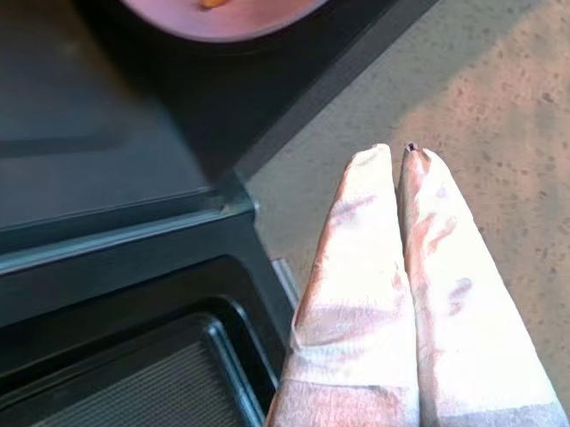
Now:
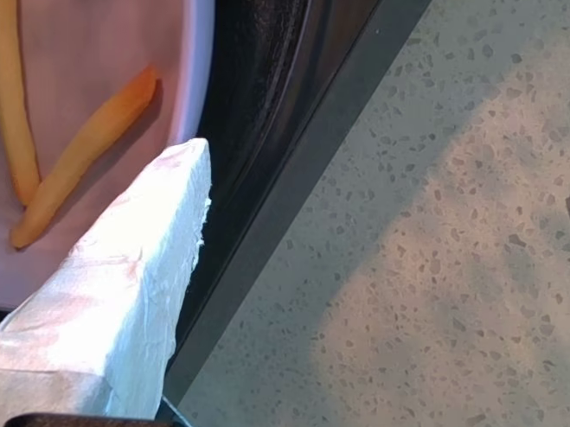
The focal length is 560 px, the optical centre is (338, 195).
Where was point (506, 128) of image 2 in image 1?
[565, 13]
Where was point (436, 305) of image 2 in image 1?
[472, 139]
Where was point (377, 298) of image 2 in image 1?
[430, 127]
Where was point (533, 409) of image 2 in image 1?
[519, 223]
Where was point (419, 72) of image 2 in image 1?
out of view
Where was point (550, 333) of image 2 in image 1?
[549, 170]
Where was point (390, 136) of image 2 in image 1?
[480, 5]
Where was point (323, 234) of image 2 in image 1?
[404, 71]
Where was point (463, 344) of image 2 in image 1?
[483, 171]
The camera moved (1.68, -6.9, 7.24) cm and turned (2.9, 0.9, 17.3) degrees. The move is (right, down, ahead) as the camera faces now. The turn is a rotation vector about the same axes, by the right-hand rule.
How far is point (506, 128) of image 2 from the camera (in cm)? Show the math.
In image 1: (565, 13)
Lens distortion: small
Without the rotation = (565, 13) rotated by (-2.9, -0.9, -17.3) degrees = (493, -12)
Disparity in y = -12 - 128 = -140 px
Pixels from centre = -12 - 195 = -207 px
Depth = (focal length * move down - pixels from centre * move ahead) / disparity = (560 * (-6.9) - (-207) * 7.24) / (-140) = (-3864 - (-1498.68)) / (-140) = -2365.32 / (-140) = 16.9 cm
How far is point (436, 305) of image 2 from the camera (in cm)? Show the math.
In image 1: (472, 139)
Lens distortion: small
Without the rotation = (472, 139) rotated by (-2.9, -0.9, -17.3) degrees = (444, 132)
Disparity in y = 132 - 305 = -173 px
Pixels from centre = 132 - 195 = -63 px
Depth = (focal length * move down - pixels from centre * move ahead) / disparity = (560 * (-6.9) - (-63) * 7.24) / (-173) = (-3864 - (-456.12)) / (-173) = -3407.88 / (-173) = 19.7 cm
